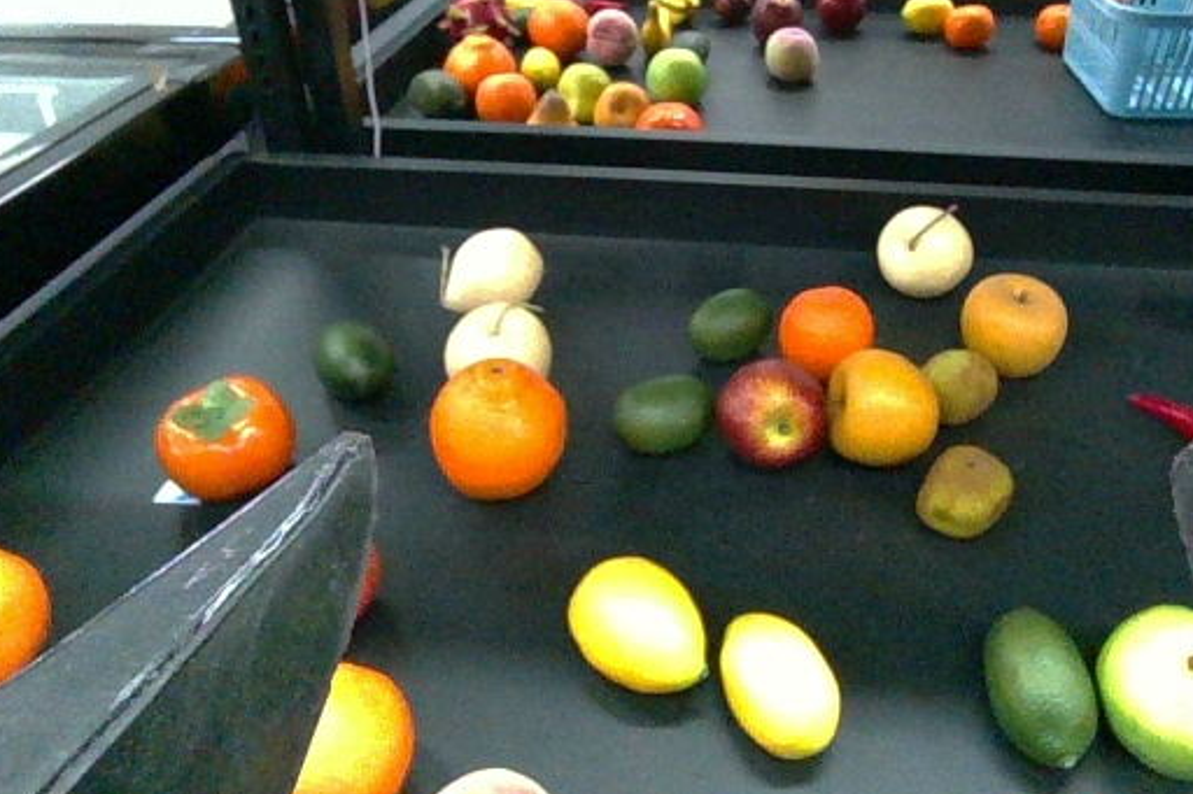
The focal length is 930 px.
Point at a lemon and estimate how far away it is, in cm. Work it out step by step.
Location: (781, 681)
Opposite edges: (744, 616), (813, 755)
Apparent span = √((813 - 744)² + (755 - 616)²) = 155 px
Real span ≈ 8.2 cm
Distance from the camera = focal length × real span / apparent span = 930 × 8.2 / 155 = 49.2 cm
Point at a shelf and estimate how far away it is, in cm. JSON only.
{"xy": [224, 299], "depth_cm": 90.9}
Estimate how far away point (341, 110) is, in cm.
103.7
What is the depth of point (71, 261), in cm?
84.7
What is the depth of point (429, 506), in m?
0.665
